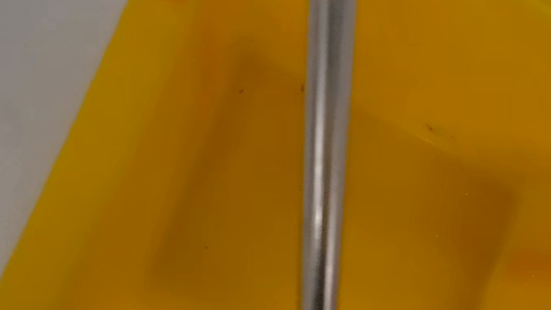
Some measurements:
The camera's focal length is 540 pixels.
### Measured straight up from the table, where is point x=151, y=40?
7.8 centimeters

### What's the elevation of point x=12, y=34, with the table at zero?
0.0 centimeters

